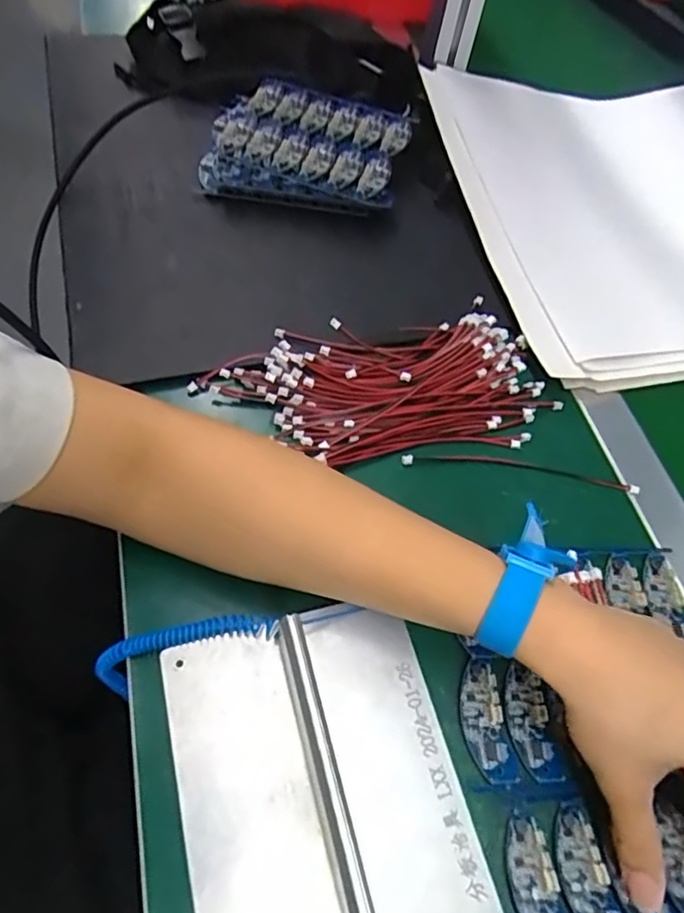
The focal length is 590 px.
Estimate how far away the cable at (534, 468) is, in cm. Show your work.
Opposite edges: (400, 456), (640, 488)
True size ≈ 17.6 cm
Size in pixels = √((640 - 400)² + (488 - 456)²) = 242 px
Distance from the camera = focal length × true size / size in pixels = 590 × 17.6 / 242 = 42.9 cm
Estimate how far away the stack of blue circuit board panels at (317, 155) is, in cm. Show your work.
Opposite edges: (212, 123), (407, 147)
True size ≈ 18.9 cm
Size in pixels = √((407 - 212)² + (147 - 123)²) = 196 px
Distance from the camera = focal length × true size / size in pixels = 590 × 18.9 / 196 = 56.9 cm
